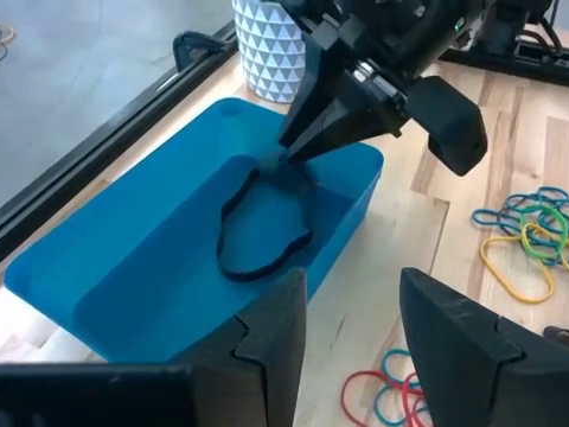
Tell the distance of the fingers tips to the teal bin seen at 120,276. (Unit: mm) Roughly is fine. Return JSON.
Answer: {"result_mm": 294}
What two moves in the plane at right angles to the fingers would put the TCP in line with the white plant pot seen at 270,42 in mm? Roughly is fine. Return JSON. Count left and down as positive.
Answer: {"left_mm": 67, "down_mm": -94}
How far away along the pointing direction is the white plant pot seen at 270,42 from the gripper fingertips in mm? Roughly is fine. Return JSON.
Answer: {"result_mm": 379}
